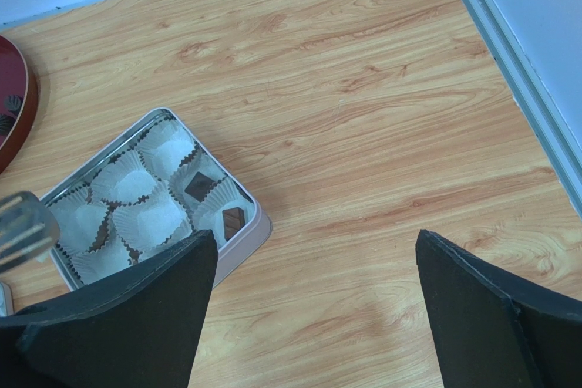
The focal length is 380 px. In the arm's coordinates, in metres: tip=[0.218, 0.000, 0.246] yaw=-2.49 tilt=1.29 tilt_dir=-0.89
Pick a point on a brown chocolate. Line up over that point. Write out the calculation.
Brown chocolate: at (234, 216)
Where the gripper would land: (346, 310)
Gap right in the picture ≈ -0.114 m
Gap up in the picture ≈ 0.096 m
Picture right, in the arm's axes = (cos(yaw), sin(yaw)) = (cos(-2.49), sin(-2.49)) = (-0.795, -0.606)
Picture up, in the arm's axes = (-sin(yaw), cos(yaw)) = (0.606, -0.795)
Move = gap right × picture right + gap up × picture up = -0.114 × (-0.795, -0.606) + 0.096 × (0.606, -0.795) = (0.149, -0.007) m
New position = tip + move = (0.218, 0.000) + (0.149, -0.007) = (0.367, -0.007) m
Distance to move = √(0.149² + (-0.007)²) = 0.149 m
Lined up before moving (within 0.02 m)? 0.149 ≥ 0.02, so no
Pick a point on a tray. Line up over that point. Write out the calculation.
Tray: at (152, 191)
Where the gripper would land: (346, 310)
Gap right in the picture ≈ -0.200 m
Gap up in the picture ≈ 0.121 m
Picture right, in the arm's axes = (cos(yaw), sin(yaw)) = (cos(-2.49), sin(-2.49)) = (-0.795, -0.606)
Picture up, in the arm's axes = (-sin(yaw), cos(yaw)) = (0.606, -0.795)
Move = gap right × picture right + gap up × picture up = -0.200 × (-0.795, -0.606) + 0.121 × (0.606, -0.795) = (0.232, 0.025) m
New position = tip + move = (0.218, 0.000) + (0.232, 0.025) = (0.450, 0.025) m
Distance to move = √(0.232² + 0.025²) = 0.233 m
Lined up before moving (within 0.02 m)? 0.233 ≥ 0.02, so no
